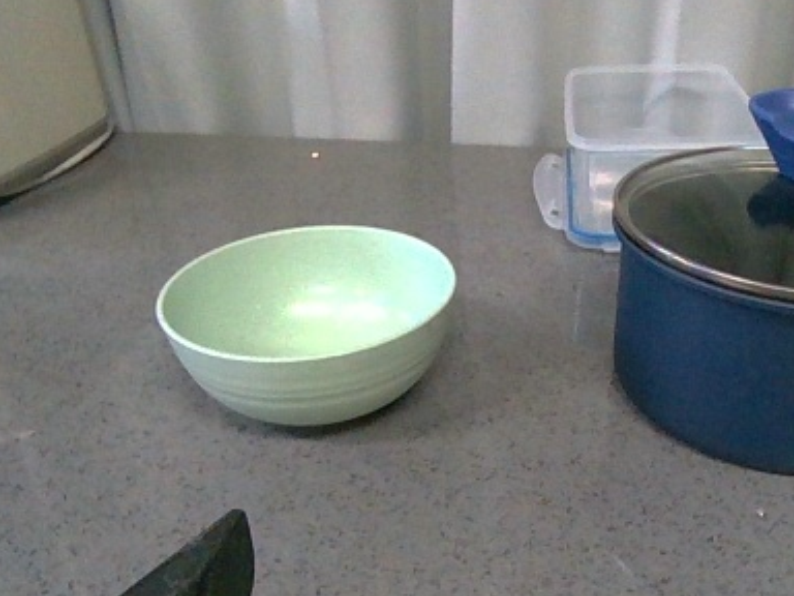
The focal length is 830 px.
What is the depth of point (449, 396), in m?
0.401
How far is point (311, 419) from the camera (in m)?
0.354
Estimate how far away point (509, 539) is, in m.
0.317
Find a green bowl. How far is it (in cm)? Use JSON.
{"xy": [307, 328], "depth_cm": 43.4}
